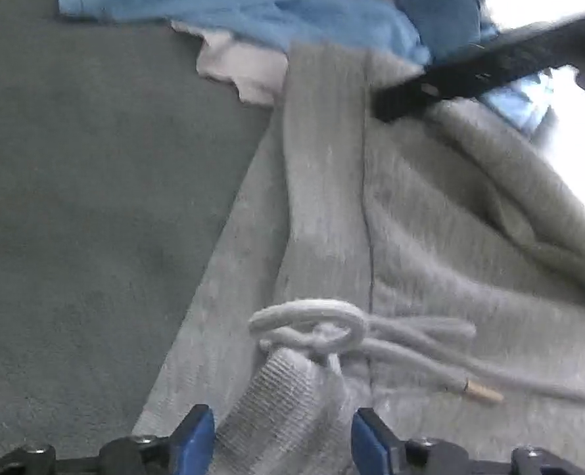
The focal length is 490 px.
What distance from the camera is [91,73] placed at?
247 mm

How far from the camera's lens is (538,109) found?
0.407 m

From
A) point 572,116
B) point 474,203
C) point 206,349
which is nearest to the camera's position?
point 206,349

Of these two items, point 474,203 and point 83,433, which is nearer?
point 83,433

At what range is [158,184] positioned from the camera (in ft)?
0.736

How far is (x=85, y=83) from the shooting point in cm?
24.2

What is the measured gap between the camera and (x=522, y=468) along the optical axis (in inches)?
3.11

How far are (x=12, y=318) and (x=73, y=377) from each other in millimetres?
34

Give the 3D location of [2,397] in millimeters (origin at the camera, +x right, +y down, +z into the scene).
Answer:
(-106, 56, 149)

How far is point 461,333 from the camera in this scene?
19.7cm

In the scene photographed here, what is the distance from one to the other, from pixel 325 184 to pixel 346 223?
0.074 ft

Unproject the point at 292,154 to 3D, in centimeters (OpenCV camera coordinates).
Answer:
(0.0, -4.1, 23.8)

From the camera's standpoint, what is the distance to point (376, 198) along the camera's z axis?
9.23 inches

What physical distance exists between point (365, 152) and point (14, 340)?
0.183 m

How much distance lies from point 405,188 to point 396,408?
10.8 cm

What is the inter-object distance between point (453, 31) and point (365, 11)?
9.6 centimetres

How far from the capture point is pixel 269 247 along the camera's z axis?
0.719 feet

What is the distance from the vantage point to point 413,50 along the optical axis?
373 millimetres

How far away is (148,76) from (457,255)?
192mm

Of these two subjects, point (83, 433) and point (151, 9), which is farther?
point (151, 9)

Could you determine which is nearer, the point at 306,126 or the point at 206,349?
the point at 206,349

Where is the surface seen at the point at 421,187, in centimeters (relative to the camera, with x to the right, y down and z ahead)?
(6.4, -2.6, 23.9)

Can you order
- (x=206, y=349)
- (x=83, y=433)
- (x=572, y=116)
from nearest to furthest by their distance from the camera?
(x=83, y=433), (x=206, y=349), (x=572, y=116)
